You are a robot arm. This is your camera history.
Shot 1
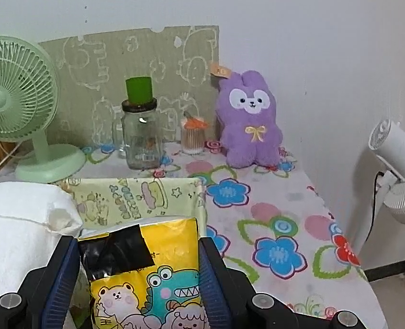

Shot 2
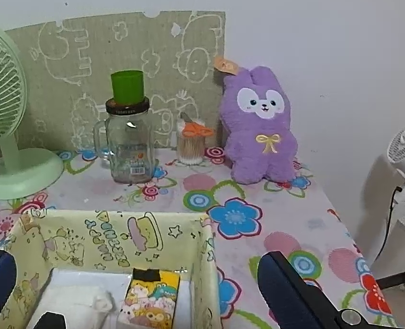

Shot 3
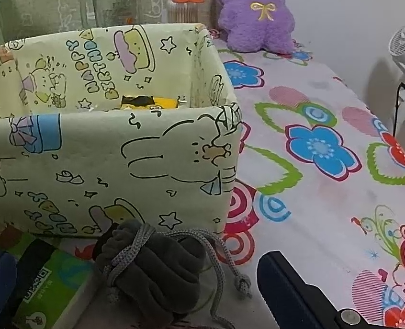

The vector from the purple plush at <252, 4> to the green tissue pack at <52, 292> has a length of 48 cm.
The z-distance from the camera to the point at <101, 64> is 25 cm.
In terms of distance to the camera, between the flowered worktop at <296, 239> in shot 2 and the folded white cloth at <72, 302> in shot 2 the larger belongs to the flowered worktop.
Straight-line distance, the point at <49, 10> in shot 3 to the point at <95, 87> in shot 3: 39 cm.
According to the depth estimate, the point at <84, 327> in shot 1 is 26 cm from the camera.
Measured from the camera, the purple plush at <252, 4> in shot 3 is 43 cm away.
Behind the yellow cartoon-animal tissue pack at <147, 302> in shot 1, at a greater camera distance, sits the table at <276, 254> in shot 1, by 30 cm.
